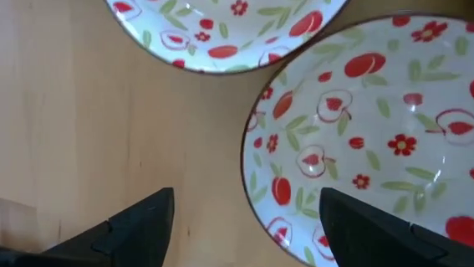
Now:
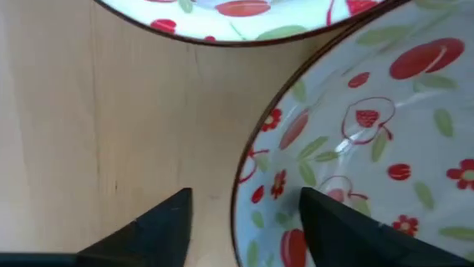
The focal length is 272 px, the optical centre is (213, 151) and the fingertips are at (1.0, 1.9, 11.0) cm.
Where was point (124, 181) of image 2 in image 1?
[146, 161]
